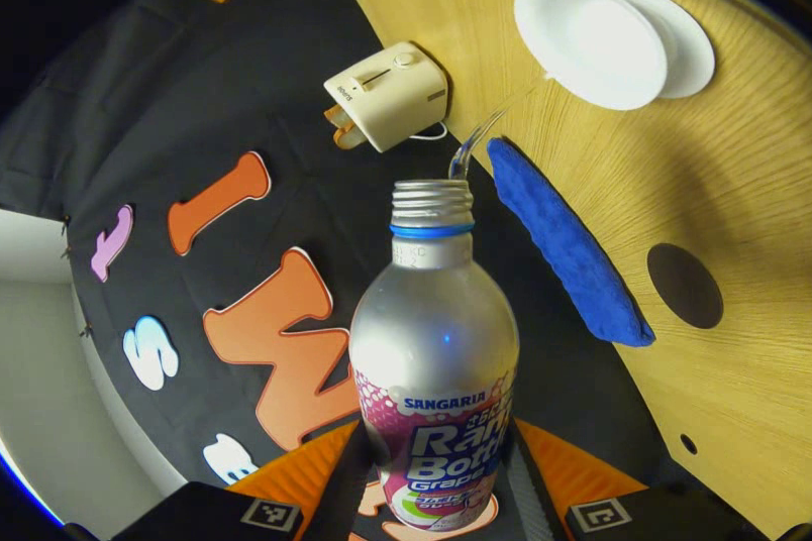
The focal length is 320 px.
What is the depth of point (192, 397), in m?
0.590
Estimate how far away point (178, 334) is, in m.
0.587
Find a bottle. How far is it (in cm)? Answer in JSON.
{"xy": [435, 330], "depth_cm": 8.8}
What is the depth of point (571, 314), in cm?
53.0
